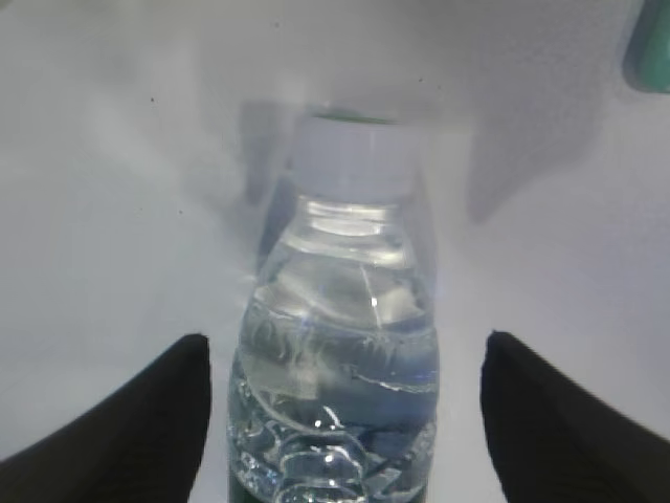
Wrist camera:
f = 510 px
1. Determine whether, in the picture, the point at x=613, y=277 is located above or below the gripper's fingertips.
above
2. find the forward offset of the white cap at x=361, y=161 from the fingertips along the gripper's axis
approximately 1.0 inches
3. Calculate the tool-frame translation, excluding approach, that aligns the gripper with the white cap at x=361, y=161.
right by 0.2 inches, then up by 1.7 inches
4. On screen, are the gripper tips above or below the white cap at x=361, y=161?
below
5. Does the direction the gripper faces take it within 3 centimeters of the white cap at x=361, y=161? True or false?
false
